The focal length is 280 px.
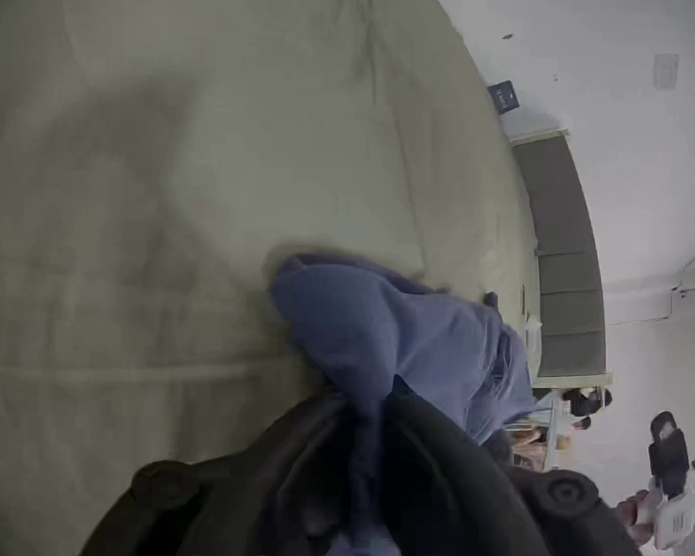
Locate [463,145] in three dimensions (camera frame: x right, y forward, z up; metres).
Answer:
(0.160, 0.331, 0.183)

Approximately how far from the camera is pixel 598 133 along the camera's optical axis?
921 mm

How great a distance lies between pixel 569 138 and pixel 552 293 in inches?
34.00

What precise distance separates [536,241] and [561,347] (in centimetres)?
44.5

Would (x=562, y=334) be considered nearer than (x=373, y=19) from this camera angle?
No

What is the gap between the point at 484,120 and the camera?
55.3cm

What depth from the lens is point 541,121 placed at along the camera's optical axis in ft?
3.288

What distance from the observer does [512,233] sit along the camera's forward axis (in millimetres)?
609

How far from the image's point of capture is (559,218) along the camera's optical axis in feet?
2.982

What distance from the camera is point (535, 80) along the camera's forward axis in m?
0.800

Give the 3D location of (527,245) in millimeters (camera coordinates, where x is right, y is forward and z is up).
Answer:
(622, 813, 107)

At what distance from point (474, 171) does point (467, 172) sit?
0.156ft

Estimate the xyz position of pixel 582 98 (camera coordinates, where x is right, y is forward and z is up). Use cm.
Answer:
(109.1, 77.5, 83.7)

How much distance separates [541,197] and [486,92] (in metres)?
0.520

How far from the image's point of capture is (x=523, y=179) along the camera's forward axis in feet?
3.439

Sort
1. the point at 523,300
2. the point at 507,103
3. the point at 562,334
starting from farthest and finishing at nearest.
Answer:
1. the point at 507,103
2. the point at 562,334
3. the point at 523,300

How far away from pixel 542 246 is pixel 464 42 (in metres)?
0.893

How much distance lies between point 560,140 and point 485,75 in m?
0.515

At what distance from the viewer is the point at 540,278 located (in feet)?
2.999

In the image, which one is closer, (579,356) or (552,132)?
(579,356)

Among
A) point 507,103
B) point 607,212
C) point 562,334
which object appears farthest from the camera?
point 607,212

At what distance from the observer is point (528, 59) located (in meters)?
0.714

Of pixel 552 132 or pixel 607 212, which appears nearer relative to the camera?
pixel 552 132
